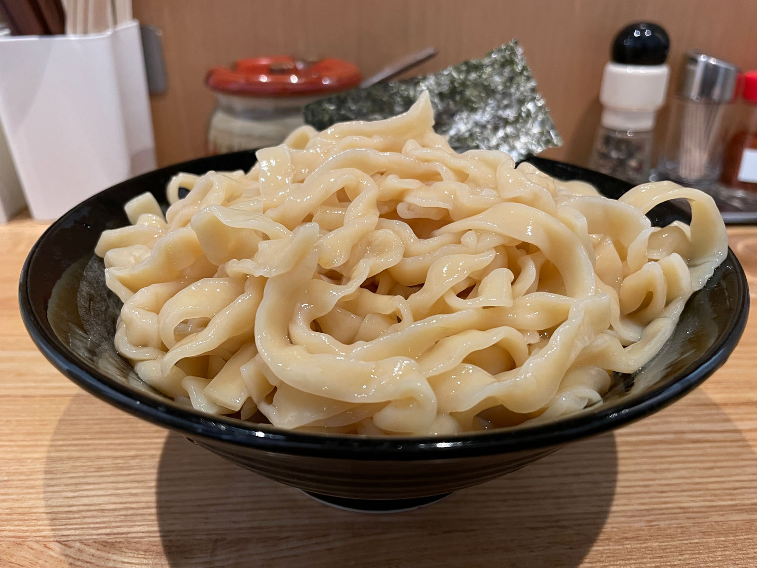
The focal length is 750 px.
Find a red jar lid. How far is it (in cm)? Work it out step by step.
Location: (282, 76)
Opposite edges: (205, 78), (359, 75)
Size in the image = sqrt((359 - 205)**2 + (78 - 75)**2) = 154 px
Physical size ~ 8.9 cm
Depth = focal length * physical size / size in the image = 750 * 8.9 / 154 = 43.3 cm
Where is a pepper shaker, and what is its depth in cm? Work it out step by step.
Location: (630, 102)
Opposite edges: (619, 176), (646, 22)
Size in the image = sqrt((646 - 619)**2 + (176 - 22)**2) = 156 px
Physical size ~ 9.7 cm
Depth = focal length * physical size / size in the image = 750 * 9.7 / 156 = 46.6 cm
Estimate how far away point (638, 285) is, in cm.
26.9
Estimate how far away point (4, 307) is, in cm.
37.1
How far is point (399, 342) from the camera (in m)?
0.245
